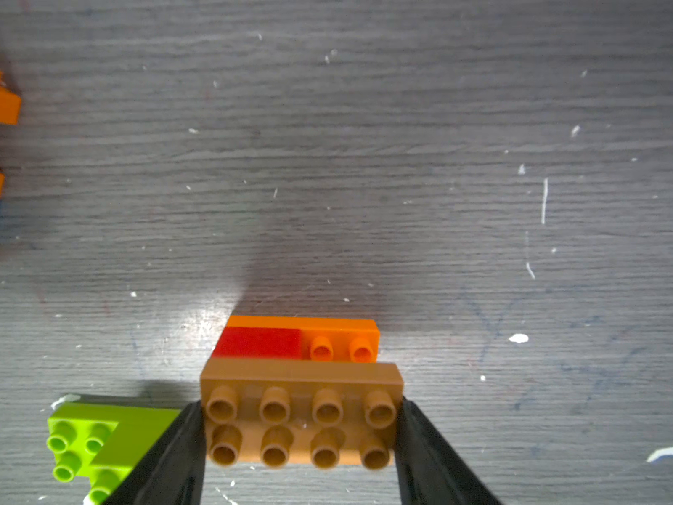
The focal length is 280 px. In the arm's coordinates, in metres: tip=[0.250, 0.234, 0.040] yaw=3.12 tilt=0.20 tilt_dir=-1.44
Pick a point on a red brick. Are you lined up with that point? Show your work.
Red brick: at (256, 343)
Spot straight below the gripper: (310, 415)
Gap right in the picture ~ -0.019 m
Gap up in the picture ~ 0.020 m
Picture right, in the arm's axes = (cos(yaw), sin(yaw)) = (cos(3.12), sin(3.12)) = (-1.000, 0.022)
Picture up, in the arm's axes = (-sin(yaw), cos(yaw)) = (-0.022, -1.000)
Move = gap right * picture right + gap up * picture up = -0.019 * (-1.000, 0.022) + 0.020 * (-0.022, -1.000) = (0.019, -0.020) m
Target = tip + move = (0.250, 0.234) + (0.019, -0.020) = (0.269, 0.214) m
Distance to move = sqrt(0.019**2 + (-0.020)**2) = 0.028 m
Lined up (within 0.02 m)? 0.028 >= 0.02, so no
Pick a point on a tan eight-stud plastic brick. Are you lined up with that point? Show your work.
Tan eight-stud plastic brick: at (300, 418)
Spot straight below the gripper: (310, 415)
Gap right in the picture ~ -0.002 m
Gap up in the picture ~ 0.006 m
Picture right, in the arm's axes = (cos(yaw), sin(yaw)) = (cos(3.12), sin(3.12)) = (-1.000, 0.022)
Picture up, in the arm's axes = (-sin(yaw), cos(yaw)) = (-0.022, -1.000)
Move = gap right * picture right + gap up * picture up = -0.002 * (-1.000, 0.022) + 0.006 * (-0.022, -1.000) = (0.002, -0.006) m
Target = tip + move = (0.250, 0.234) + (0.002, -0.006) = (0.252, 0.228) m
Distance to move = sqrt(0.002**2 + (-0.006)**2) = 0.006 m
Lined up (within 0.02 m)? 0.006 < 0.02, so yes
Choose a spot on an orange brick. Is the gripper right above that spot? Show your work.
Orange brick: at (336, 345)
Spot straight below the gripper: (310, 415)
Gap right in the picture ~ 0.010 m
Gap up in the picture ~ 0.014 m
Picture right, in the arm's axes = (cos(yaw), sin(yaw)) = (cos(3.12), sin(3.12)) = (-1.000, 0.022)
Picture up, in the arm's axes = (-sin(yaw), cos(yaw)) = (-0.022, -1.000)
Move = gap right * picture right + gap up * picture up = 0.010 * (-1.000, 0.022) + 0.014 * (-0.022, -1.000) = (-0.010, -0.014) m
Target = tip + move = (0.250, 0.234) + (-0.010, -0.014) = (0.240, 0.220) m
Distance to move = sqrt((-0.010)**2 + (-0.014)**2) = 0.017 m
Lined up (within 0.02 m)? 0.017 < 0.02, so yes
